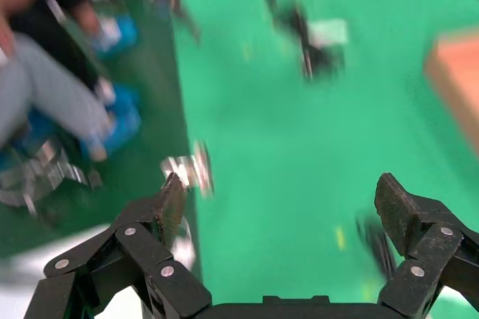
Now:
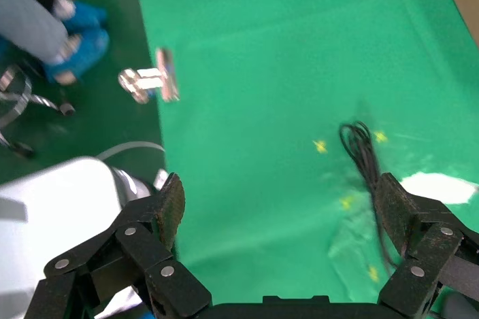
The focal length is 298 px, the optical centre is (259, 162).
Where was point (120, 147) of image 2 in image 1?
hidden
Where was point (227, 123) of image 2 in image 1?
[254, 218]
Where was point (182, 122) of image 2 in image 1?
[213, 217]
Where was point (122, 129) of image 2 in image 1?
hidden
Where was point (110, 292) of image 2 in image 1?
on the gripper
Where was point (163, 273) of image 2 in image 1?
on the gripper
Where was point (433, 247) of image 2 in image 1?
on the gripper
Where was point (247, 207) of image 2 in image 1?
hidden
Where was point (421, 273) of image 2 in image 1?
on the gripper
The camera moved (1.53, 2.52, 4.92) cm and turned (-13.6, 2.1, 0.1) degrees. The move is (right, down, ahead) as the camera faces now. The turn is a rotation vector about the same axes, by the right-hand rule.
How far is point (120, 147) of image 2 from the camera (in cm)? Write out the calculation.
Match in image 1: hidden, so can't triangulate
Estimated depth ~ 106.8 cm
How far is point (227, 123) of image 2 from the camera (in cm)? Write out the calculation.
Match in image 1: (254, 218)
Lens distortion: small
With the camera's turn undone = (254, 218) rotated by (13.6, -2.1, -0.1) degrees = (243, 147)
Disparity in y = 147 - 123 = 24 px
Pixels from centre = 147 - 162 = -15 px
Depth = (focal length * move down - pixels from centre * move ahead) / disparity = (298 * 2.52 - (-15) * 4.92) / 24 = (750.96 - (-73.8)) / 24 = 824.76 / 24 = 34.4 cm
